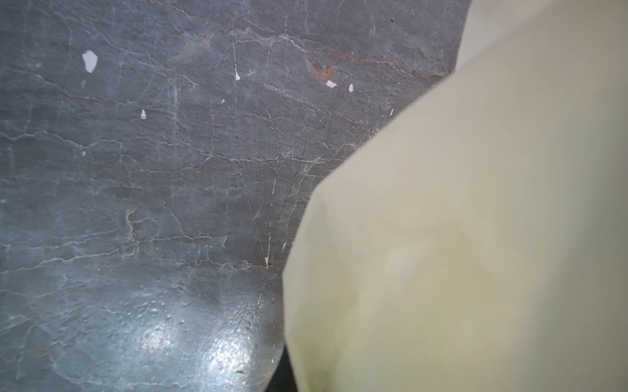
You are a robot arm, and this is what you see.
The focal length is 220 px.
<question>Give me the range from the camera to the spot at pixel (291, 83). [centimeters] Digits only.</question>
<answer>13.9</answer>
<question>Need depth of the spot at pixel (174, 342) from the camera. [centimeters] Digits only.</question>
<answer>11.6</answer>
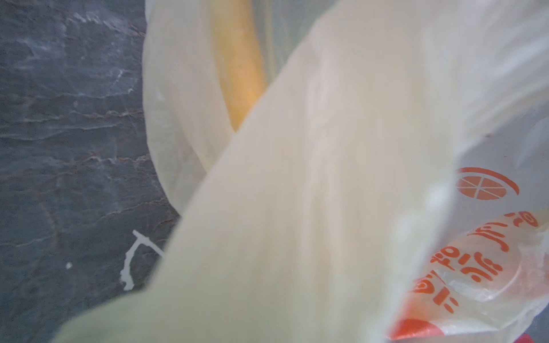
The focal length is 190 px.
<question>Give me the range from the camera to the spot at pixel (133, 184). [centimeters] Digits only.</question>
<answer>9.3</answer>
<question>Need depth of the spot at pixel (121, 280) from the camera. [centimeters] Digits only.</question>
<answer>8.9</answer>
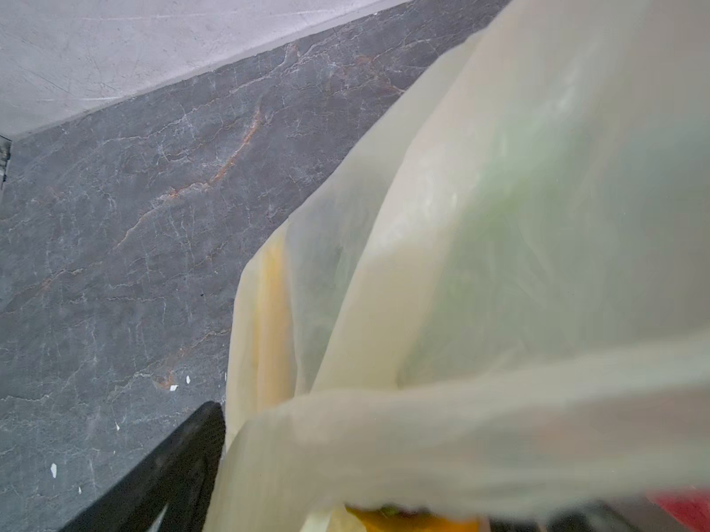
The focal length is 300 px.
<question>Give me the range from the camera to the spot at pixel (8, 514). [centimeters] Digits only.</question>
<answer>24.7</answer>
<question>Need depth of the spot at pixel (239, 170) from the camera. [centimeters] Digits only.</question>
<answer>24.8</answer>
